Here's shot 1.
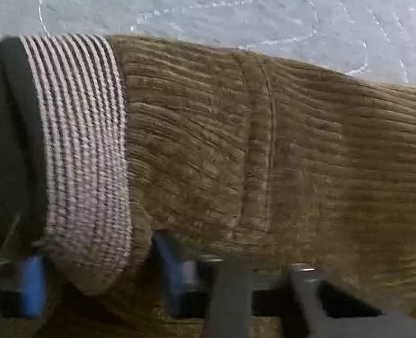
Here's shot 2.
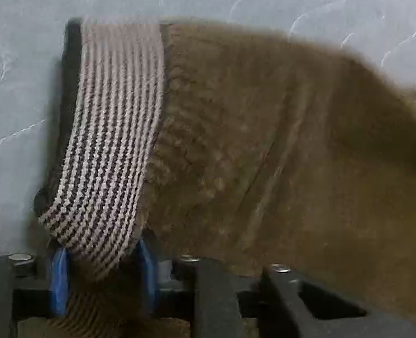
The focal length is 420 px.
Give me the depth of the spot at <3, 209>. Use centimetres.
It's roughly 19.7 cm from the lens.

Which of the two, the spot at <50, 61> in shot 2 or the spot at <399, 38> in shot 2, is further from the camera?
the spot at <399, 38> in shot 2

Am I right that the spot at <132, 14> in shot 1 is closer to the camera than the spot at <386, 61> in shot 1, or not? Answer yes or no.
Yes

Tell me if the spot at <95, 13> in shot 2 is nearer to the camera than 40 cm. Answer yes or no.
Yes

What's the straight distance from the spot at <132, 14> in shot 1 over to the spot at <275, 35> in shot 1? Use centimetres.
approx 9.6 cm

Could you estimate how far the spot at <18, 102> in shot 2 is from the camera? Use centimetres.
It's about 20.9 cm away.

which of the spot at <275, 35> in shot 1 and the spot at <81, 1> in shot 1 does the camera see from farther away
I'd go with the spot at <275, 35> in shot 1.

